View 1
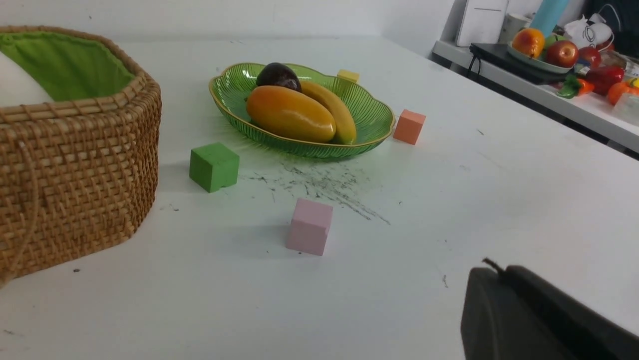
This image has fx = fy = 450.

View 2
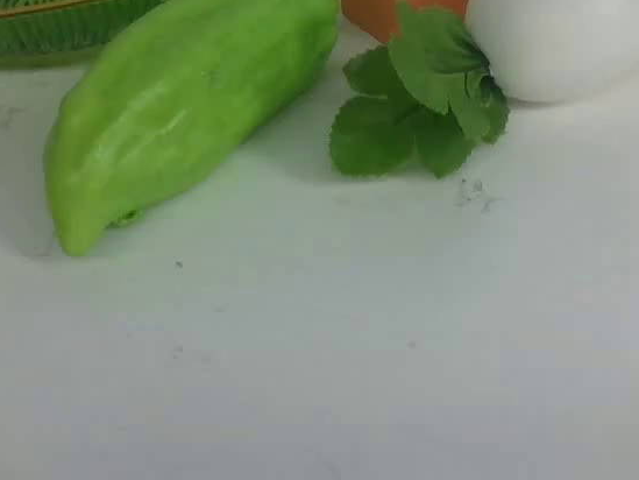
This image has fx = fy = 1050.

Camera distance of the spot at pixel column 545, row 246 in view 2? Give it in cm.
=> 29.9 cm.
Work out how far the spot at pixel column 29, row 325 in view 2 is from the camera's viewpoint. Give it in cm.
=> It's 29.8 cm away.
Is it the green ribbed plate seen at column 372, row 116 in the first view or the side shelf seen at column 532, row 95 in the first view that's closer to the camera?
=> The green ribbed plate is nearer.
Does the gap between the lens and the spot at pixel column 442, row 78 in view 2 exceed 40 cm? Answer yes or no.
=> no
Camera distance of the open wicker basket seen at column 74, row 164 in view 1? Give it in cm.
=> Roughly 30.4 cm from the viewpoint.
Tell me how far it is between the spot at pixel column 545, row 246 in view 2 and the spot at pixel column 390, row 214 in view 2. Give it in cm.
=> Just about 4.6 cm.
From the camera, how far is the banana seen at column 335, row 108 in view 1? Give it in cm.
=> I'd estimate 59.3 cm.
